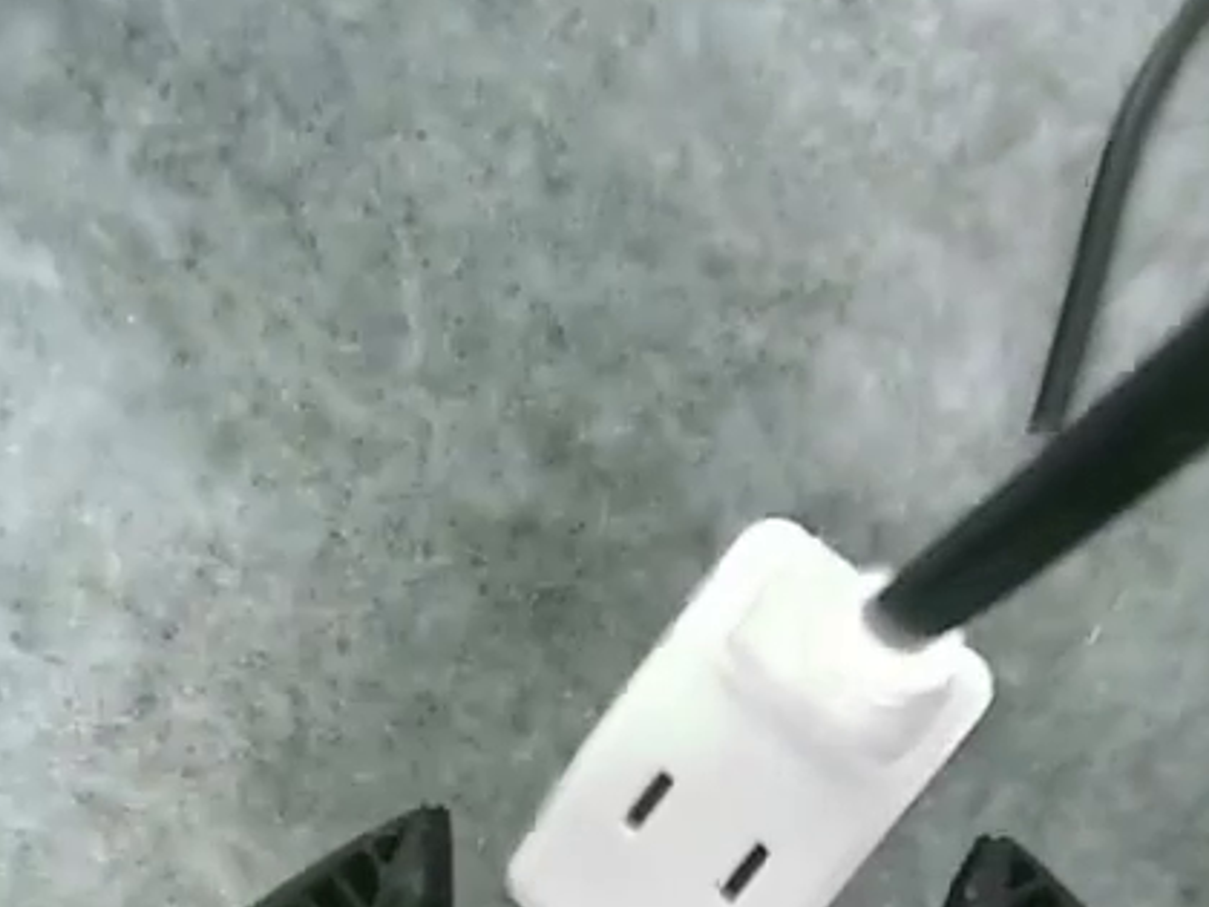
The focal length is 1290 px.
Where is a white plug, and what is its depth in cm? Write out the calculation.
Position in the image: (775, 732)
Edge pixels: (615, 704), (844, 883)
Apparent size = sqrt((844 - 615)^2 + (883 - 704)^2) = 291 px
Real size ≈ 2.7 cm
Distance = focal length * real size / apparent size = 1290 * 2.7 / 291 = 12.0 cm
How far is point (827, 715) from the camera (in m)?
0.112
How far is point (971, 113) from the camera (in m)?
0.144
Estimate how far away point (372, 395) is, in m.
0.157
